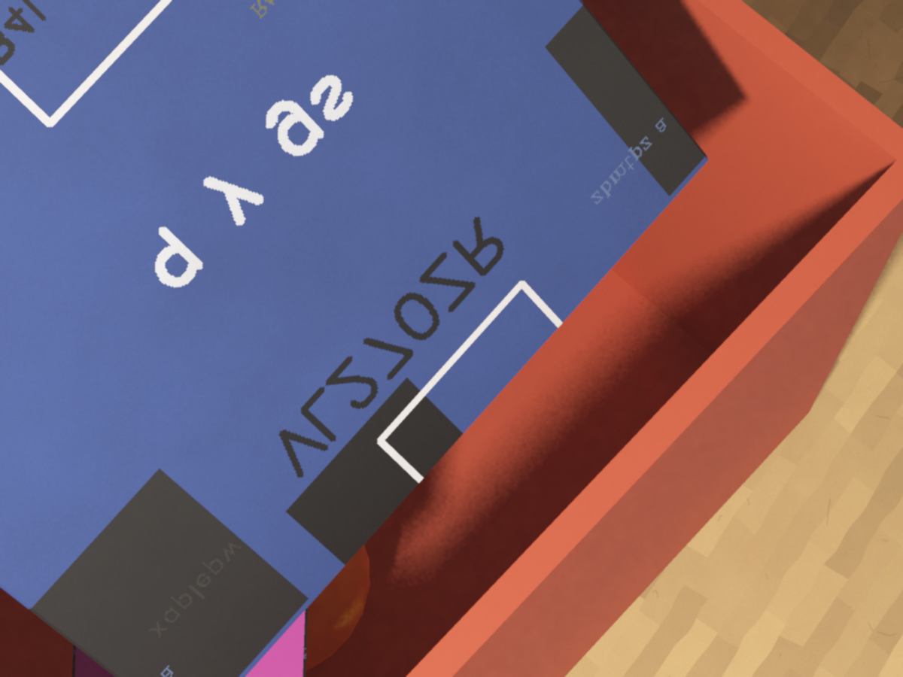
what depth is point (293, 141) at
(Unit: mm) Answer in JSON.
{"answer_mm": 521}
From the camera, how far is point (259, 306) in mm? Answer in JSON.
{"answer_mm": 530}
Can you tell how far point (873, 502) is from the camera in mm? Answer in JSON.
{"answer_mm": 780}
